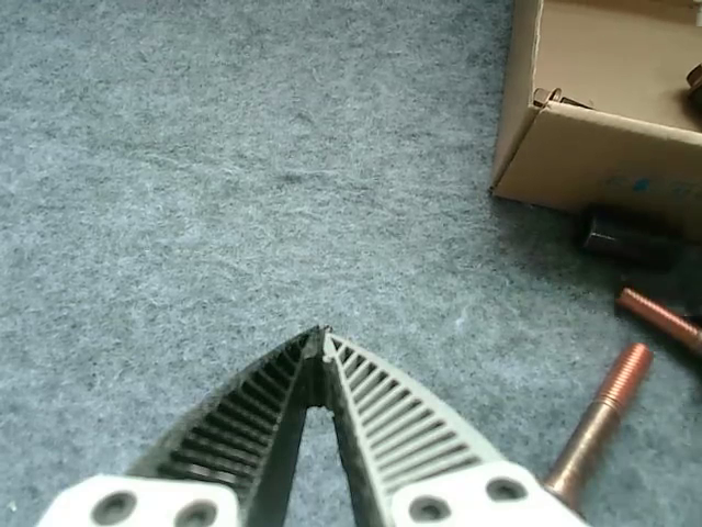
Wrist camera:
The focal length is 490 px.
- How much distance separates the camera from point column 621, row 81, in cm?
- 23.4cm
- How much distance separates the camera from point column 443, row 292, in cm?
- 18.8cm
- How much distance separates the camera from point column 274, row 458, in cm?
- 9.1cm
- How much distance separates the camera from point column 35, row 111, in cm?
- 22.2cm
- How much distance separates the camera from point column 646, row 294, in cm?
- 18.8cm
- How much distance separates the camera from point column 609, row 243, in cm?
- 18.3cm
